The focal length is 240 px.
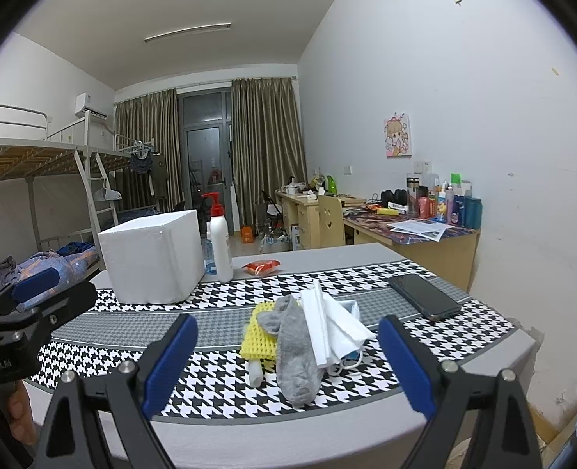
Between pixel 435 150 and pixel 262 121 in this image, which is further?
pixel 262 121

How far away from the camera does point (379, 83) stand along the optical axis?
152.3 centimetres

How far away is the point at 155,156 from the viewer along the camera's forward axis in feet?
10.212

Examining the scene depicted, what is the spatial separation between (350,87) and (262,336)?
7.908 feet

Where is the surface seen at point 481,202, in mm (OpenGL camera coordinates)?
(922, 171, -866)

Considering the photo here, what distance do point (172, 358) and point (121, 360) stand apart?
0.958ft

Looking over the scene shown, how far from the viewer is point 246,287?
48.7 cm

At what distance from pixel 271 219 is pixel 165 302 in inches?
117.84

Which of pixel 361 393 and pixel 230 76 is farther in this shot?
pixel 230 76

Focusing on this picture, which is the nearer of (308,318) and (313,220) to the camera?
(308,318)

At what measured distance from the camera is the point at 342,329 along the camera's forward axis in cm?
26.1

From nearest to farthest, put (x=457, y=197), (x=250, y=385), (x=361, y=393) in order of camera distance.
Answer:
1. (x=361, y=393)
2. (x=250, y=385)
3. (x=457, y=197)

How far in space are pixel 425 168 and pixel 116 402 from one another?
5.131 feet

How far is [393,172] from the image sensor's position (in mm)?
1604

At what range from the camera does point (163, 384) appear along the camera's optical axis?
66 mm

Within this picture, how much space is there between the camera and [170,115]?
10.971 feet

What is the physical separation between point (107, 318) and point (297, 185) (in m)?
2.947

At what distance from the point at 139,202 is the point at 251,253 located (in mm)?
2273

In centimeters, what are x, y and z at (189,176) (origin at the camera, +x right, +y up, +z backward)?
(-170.4, 102.7, -381.3)

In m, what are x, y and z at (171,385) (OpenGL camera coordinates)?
(-0.046, -0.058, -0.071)

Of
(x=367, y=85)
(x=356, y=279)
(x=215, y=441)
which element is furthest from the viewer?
(x=367, y=85)

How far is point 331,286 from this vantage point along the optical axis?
471mm

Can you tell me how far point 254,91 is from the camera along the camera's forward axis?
3.530m
